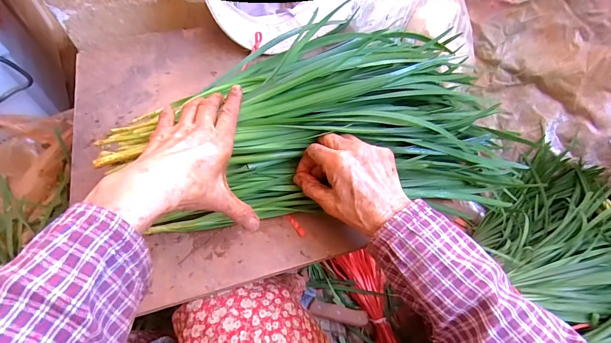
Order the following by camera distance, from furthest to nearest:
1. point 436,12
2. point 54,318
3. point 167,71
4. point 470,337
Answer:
point 436,12
point 167,71
point 470,337
point 54,318

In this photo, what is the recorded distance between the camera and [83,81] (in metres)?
0.480

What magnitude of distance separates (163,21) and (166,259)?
0.481 m

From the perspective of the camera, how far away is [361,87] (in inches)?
13.84

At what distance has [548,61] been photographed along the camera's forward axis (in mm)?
751

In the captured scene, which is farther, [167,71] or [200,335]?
[167,71]

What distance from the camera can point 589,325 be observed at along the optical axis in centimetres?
49.2

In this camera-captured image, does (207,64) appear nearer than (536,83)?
Yes

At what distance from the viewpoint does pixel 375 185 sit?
0.302 metres

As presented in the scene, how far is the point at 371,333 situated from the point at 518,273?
298 millimetres

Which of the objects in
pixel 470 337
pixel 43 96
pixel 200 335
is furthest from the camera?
pixel 43 96

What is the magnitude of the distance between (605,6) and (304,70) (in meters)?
0.799

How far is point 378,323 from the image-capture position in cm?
65.2

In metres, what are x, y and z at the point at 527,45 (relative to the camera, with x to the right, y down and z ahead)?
(0.538, -0.304, 0.793)

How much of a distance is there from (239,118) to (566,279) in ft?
1.831

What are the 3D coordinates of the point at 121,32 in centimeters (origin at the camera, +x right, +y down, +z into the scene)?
(-34.1, -25.8, 61.8)

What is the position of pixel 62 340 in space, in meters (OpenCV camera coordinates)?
(-0.137, 0.096, 0.186)

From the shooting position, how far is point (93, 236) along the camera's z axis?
20.3 cm

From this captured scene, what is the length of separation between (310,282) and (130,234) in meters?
0.545

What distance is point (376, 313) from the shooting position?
658 mm

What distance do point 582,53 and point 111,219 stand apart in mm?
973

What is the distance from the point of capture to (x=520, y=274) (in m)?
0.536

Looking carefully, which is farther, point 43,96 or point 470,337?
point 43,96
